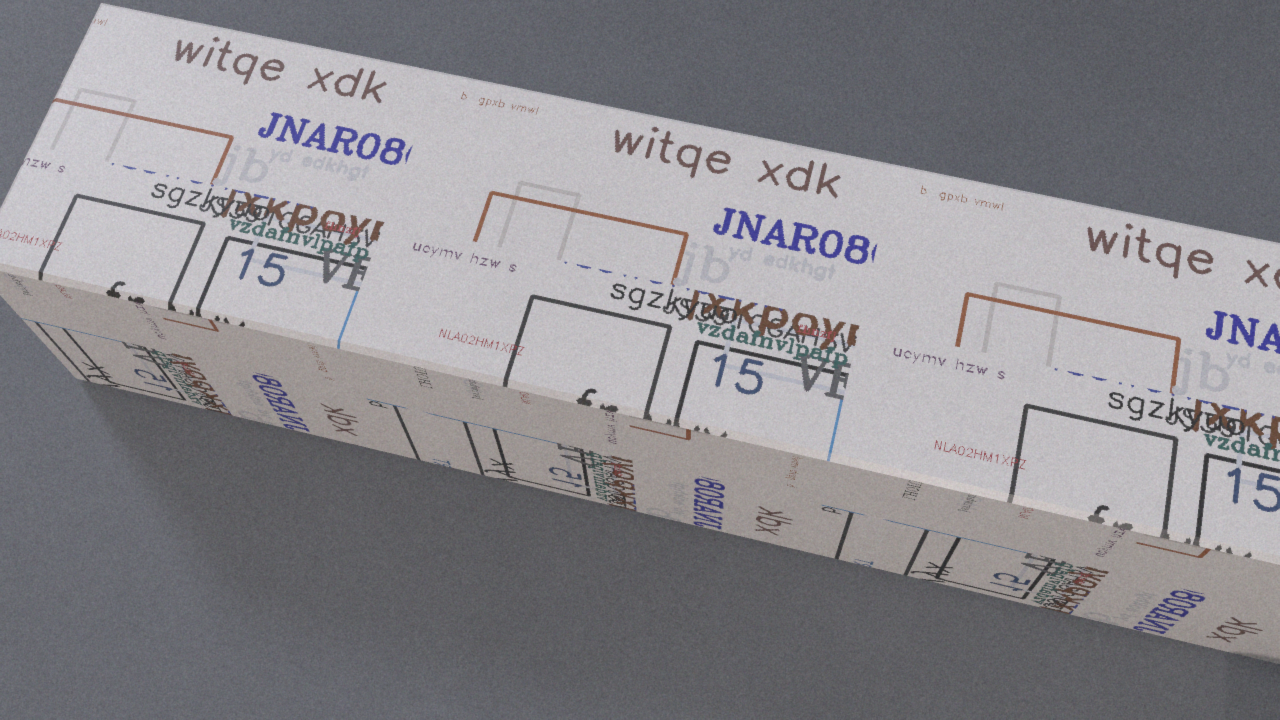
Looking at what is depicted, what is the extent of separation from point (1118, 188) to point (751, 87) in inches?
2.40

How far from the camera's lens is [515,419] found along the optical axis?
197 millimetres

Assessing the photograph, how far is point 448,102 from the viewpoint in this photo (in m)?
0.20

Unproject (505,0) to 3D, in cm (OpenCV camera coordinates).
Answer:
(-2.3, -6.1, 25.8)

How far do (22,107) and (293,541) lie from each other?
9.2 cm

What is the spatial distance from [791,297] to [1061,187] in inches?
2.83

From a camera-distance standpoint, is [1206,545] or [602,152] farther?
[602,152]

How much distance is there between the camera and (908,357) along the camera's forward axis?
0.613 ft

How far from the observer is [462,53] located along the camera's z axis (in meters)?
0.25

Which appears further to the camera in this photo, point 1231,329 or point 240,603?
point 240,603

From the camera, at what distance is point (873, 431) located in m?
0.18

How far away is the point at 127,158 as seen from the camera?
0.661 feet

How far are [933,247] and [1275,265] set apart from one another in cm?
4.3

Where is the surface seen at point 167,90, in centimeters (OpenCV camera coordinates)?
(-6.4, -3.7, 20.6)

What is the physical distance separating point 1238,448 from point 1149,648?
0.04 metres

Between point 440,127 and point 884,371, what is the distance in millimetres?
67

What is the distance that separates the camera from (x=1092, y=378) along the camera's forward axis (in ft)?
0.61

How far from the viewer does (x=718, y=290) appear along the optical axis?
0.19 metres

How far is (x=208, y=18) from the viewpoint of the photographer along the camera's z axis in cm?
25.8

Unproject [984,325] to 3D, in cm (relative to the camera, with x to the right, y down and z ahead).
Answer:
(4.3, -0.4, 18.8)
